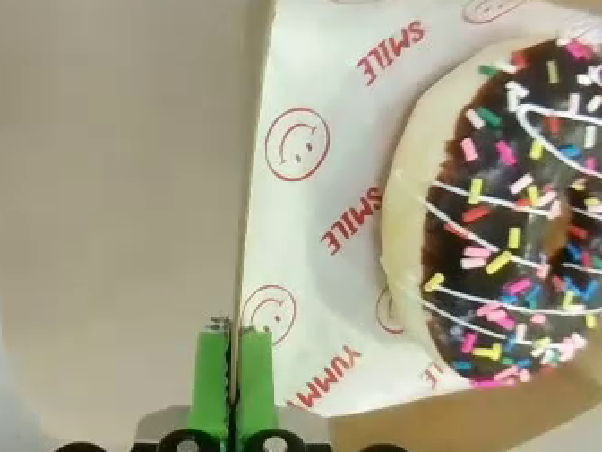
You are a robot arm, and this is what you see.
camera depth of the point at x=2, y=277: 15.8 inches.
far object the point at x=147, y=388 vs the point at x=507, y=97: The point at x=147, y=388.
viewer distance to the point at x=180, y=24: 13.5 inches.
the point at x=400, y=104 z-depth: 7.2 inches.
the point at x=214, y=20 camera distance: 13.6 inches.
